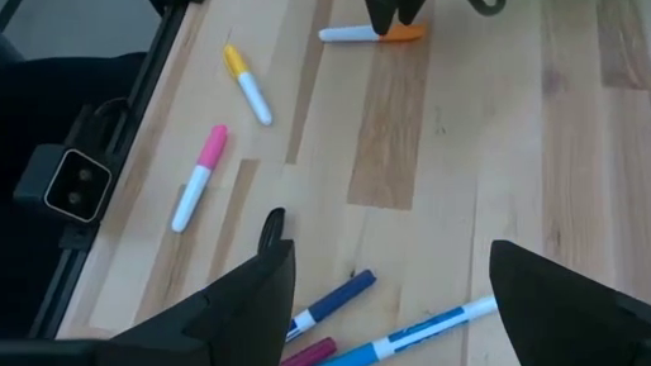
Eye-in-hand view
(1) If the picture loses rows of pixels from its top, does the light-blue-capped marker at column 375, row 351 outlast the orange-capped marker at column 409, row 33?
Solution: Yes.
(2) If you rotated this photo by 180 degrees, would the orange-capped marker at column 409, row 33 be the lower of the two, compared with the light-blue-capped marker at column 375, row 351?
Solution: Yes.
